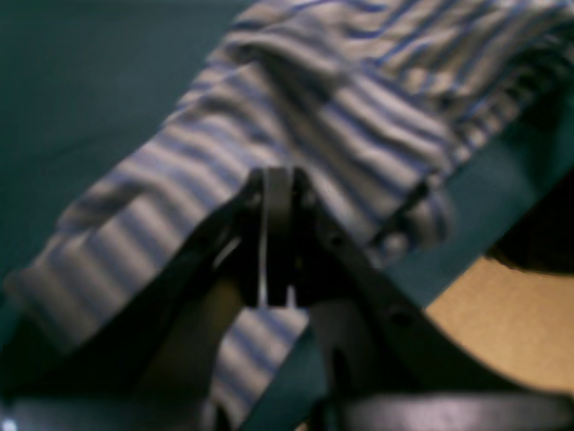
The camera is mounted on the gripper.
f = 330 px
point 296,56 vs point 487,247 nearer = point 296,56
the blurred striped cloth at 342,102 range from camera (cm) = 20.2
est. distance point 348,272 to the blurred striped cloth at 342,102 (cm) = 15.4
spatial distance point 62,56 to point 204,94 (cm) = 9.2
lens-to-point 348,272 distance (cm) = 7.4
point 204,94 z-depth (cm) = 20.3
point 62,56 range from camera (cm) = 19.9
